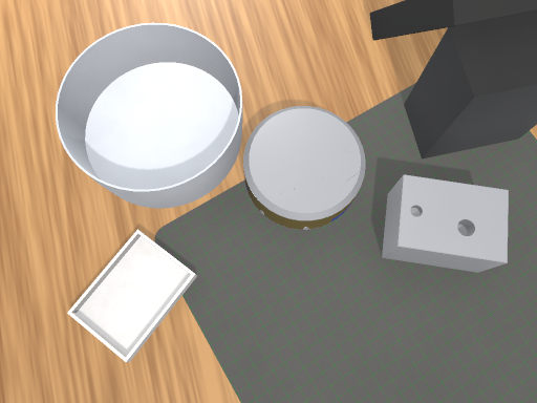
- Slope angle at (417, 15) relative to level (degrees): 90
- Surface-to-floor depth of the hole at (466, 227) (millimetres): 12
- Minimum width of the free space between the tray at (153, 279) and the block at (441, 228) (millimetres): 133
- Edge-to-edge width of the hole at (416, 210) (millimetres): 8
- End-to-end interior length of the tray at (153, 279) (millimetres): 68
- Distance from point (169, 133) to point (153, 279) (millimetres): 110
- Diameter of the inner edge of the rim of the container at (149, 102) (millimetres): 123
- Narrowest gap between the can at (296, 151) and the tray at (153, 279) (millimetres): 64
